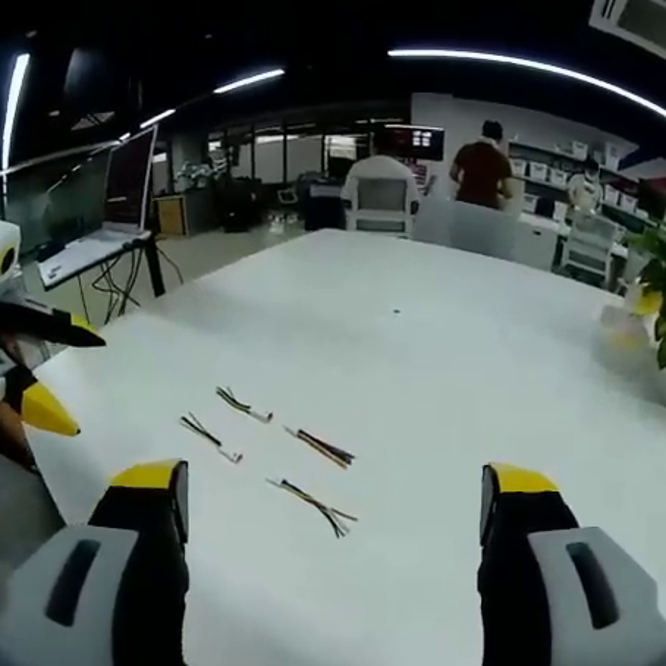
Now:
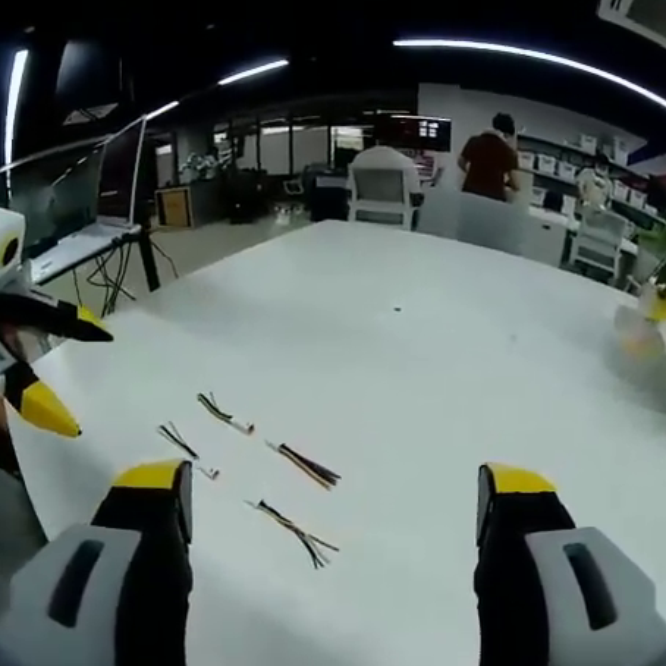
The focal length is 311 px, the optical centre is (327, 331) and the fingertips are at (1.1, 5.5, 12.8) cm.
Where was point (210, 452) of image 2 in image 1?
[232, 439]
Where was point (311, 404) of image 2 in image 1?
[324, 394]
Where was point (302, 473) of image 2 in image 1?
[320, 454]
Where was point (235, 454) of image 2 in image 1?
[256, 439]
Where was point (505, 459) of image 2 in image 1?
[507, 459]
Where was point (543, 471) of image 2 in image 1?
[545, 470]
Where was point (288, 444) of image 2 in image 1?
[306, 430]
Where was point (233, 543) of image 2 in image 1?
[259, 519]
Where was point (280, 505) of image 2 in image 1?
[301, 483]
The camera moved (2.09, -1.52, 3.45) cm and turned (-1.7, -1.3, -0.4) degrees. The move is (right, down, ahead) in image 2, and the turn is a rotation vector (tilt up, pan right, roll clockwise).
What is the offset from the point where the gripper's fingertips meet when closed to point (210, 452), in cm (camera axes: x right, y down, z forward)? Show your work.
Same point in image 1: (232, 439)
Lens distortion: too large to triangulate
Estimated depth ≈ 28.2 cm
Right of the camera ≈ -11.9 cm
Down from the camera ≈ 12.4 cm
From the fingertips = (right, down, depth) − fingertips = (-11.9, 12.4, 28.2) − (1.1, 5.5, 12.8) = (-13.0, 6.9, 15.4) cm
If I closed now, would that point be between the fingertips? no
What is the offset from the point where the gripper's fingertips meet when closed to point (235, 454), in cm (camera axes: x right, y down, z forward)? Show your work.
Same point in image 1: (256, 439)
Lens distortion: too large to triangulate
Estimated depth ≈ 28.2 cm
Right of the camera ≈ -9.2 cm
Down from the camera ≈ 12.3 cm
From the fingertips = (right, down, depth) − fingertips = (-9.2, 12.3, 28.2) − (1.1, 5.5, 12.8) = (-10.3, 6.8, 15.4) cm
If I closed now, would that point be between the fingertips? no
